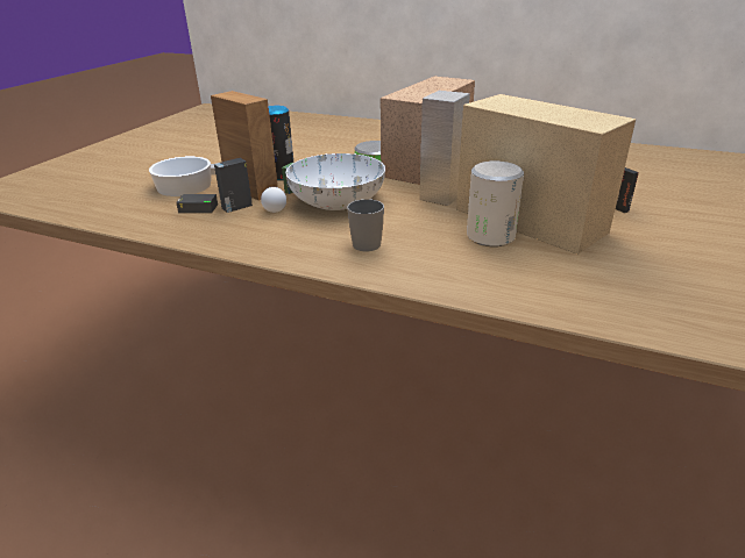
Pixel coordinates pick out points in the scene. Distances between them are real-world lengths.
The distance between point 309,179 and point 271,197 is 12.1 cm.
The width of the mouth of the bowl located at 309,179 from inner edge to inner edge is 17.0 cm.
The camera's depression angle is 31 degrees.
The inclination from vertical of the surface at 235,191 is 0 degrees.
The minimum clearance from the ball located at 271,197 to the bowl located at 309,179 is 1.3 cm.
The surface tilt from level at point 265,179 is 90 degrees.
